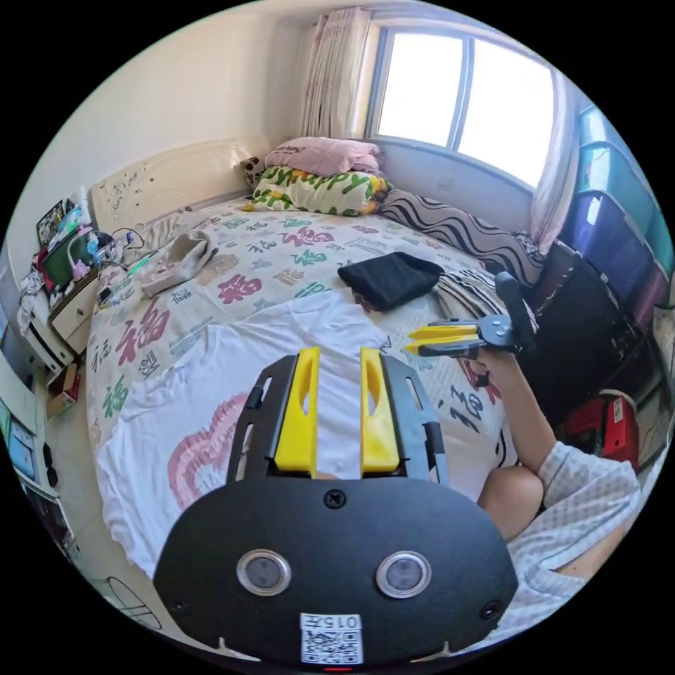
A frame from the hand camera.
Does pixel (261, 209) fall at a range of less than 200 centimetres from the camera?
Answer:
Yep.
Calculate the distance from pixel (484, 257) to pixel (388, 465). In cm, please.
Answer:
125.8 centimetres.
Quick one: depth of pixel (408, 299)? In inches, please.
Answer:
20.7 inches.
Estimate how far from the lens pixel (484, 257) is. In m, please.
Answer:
0.875 metres.
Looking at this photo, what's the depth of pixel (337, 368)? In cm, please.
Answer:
38.3 centimetres.
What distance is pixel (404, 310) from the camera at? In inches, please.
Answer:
20.3 inches.
